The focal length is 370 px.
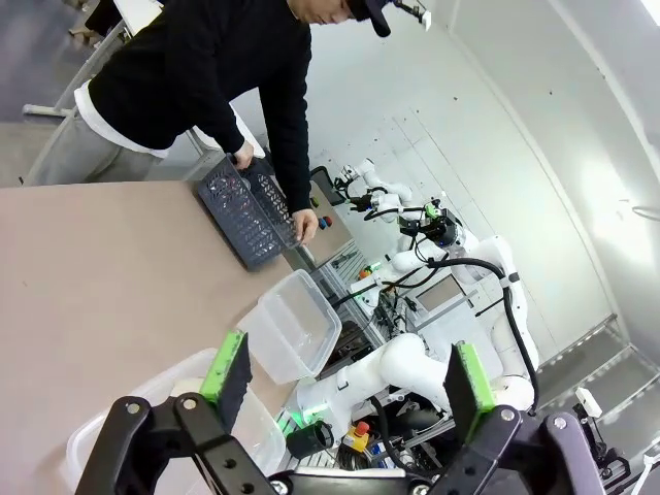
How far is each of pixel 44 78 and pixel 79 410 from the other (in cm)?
220.8

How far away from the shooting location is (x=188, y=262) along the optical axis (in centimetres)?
78.3

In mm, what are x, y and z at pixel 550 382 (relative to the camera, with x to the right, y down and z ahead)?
(1964, 1153, 2804)

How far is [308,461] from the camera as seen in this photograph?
36.53 inches

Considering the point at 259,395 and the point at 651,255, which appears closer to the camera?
the point at 259,395

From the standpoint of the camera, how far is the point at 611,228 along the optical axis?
221.1 centimetres

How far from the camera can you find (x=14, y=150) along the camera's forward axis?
126.7 centimetres

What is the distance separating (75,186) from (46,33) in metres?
2.369

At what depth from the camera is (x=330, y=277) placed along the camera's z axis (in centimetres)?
205.4

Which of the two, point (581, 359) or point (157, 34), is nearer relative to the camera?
point (157, 34)

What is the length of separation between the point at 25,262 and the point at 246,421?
0.464 m

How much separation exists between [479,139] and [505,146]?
231mm

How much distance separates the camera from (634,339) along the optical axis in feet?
8.207

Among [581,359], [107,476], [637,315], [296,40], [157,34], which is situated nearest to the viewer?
[107,476]

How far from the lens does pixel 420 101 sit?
2.708m

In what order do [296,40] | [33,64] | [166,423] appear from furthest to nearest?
[33,64] > [296,40] > [166,423]

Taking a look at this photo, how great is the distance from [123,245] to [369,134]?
247.4 cm

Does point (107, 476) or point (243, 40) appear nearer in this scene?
point (107, 476)

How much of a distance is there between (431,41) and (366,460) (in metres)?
2.897

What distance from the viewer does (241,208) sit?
0.937 meters

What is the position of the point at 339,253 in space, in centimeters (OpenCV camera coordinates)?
(6.1, 0.2, 236.0)

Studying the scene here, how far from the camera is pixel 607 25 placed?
1.168 metres

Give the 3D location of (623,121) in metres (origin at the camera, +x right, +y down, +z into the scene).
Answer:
(1.614, -0.725, 1.512)
